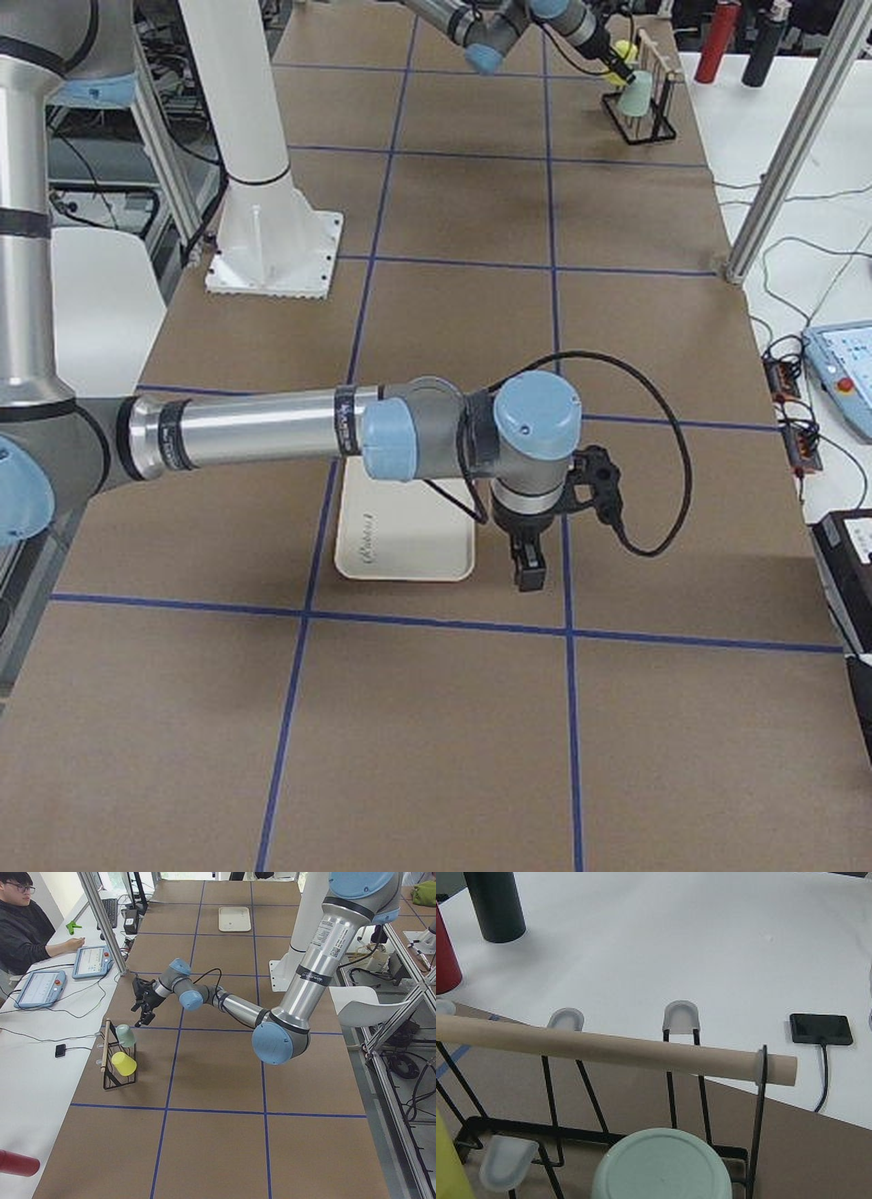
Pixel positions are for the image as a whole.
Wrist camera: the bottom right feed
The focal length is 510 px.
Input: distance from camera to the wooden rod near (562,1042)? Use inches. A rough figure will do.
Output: About 10 inches.
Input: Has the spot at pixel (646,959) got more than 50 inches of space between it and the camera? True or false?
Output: false
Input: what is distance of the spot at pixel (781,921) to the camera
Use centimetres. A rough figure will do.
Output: Its depth is about 86 centimetres.
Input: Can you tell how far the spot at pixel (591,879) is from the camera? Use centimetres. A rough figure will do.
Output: Roughly 100 centimetres from the viewpoint.
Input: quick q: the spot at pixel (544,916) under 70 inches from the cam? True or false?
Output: true
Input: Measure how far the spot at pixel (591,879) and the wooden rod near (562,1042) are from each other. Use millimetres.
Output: Close to 818 millimetres.
